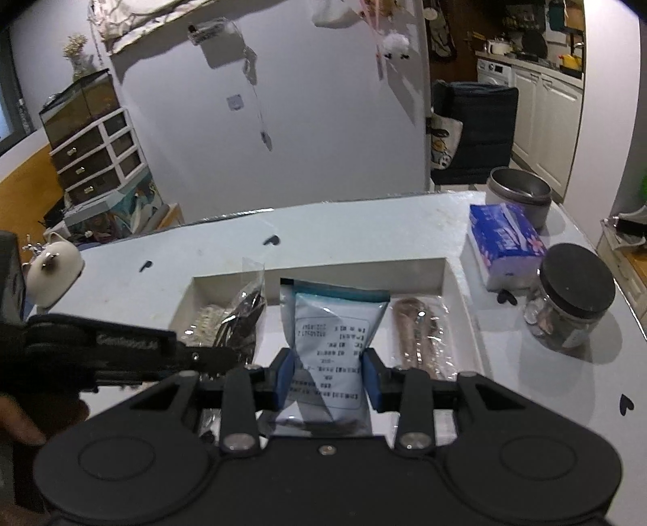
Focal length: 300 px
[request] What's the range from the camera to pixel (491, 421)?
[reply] Looks like 5.7 centimetres.
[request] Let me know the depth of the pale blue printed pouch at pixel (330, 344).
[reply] Estimated at 14.2 centimetres.
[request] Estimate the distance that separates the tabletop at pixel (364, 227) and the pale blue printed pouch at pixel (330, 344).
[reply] About 35.0 centimetres, straight-line.
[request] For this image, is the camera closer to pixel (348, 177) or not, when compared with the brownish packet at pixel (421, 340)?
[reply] no
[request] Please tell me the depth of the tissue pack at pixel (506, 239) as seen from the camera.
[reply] Maybe 31.5 centimetres.
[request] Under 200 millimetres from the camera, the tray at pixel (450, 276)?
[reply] no
